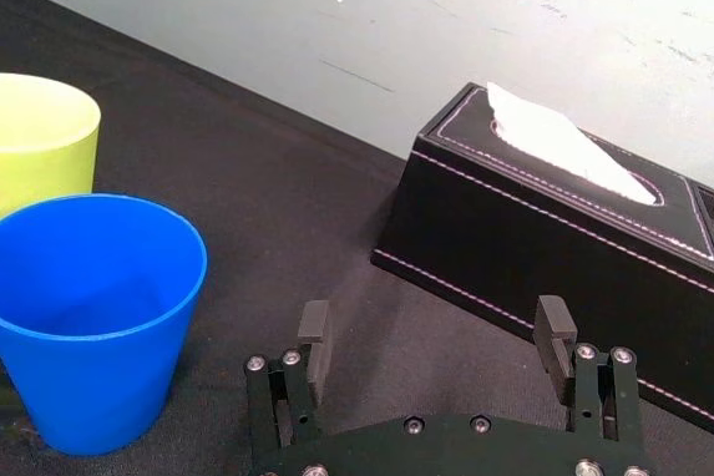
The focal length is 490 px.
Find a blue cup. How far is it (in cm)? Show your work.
Pixel: (102, 273)
Opposite edges: (102, 195), (102, 452)
Span in the image = 452 − 195 = 257 px
True span ≈ 9.4 cm
Distance from the camera = focal length × true span / span in the image = 490 × 9.4 / 257 = 17.9 cm
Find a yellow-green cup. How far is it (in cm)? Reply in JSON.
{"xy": [50, 119], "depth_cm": 22.2}
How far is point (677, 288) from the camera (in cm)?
25.2
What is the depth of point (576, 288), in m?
0.273
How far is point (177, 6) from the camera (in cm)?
74.7
